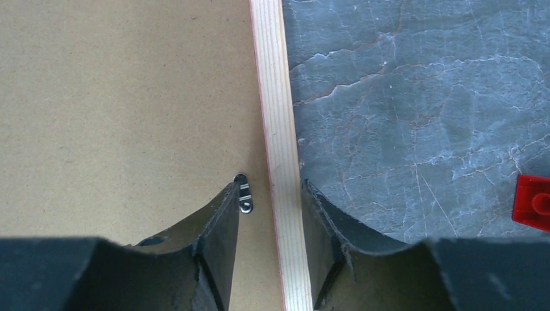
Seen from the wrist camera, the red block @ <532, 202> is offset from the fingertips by 166 millimetres to the right.
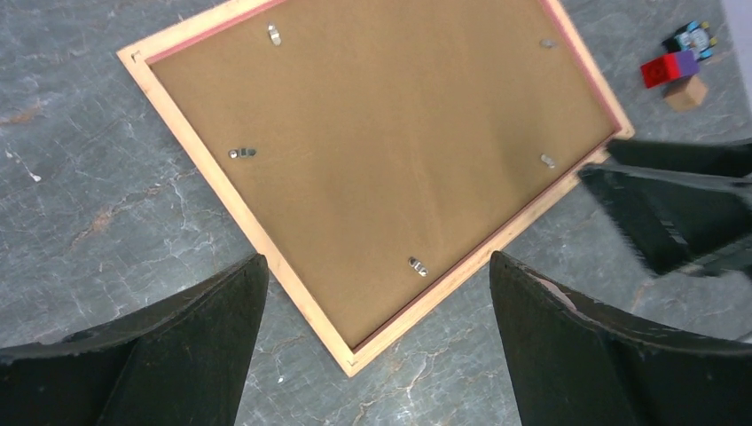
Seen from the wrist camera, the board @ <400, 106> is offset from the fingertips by 22 millimetres to the right.
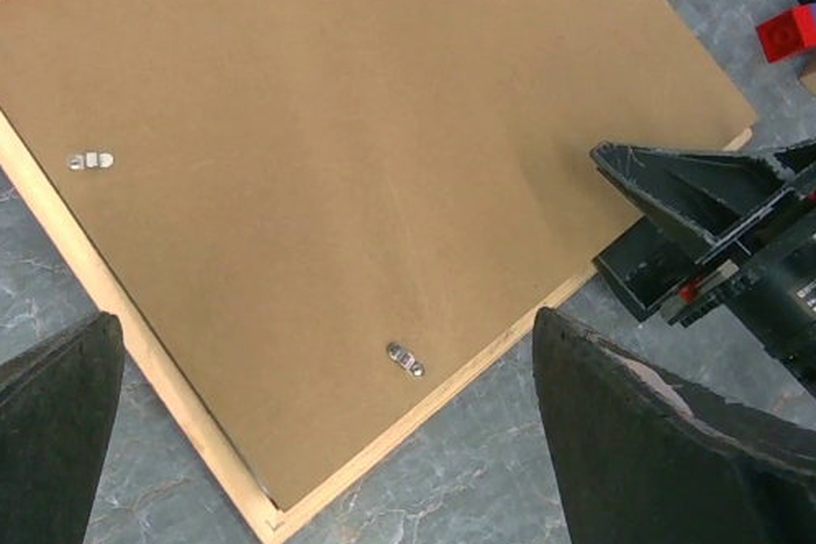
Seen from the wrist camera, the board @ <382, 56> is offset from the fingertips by 34 millimetres to the right.
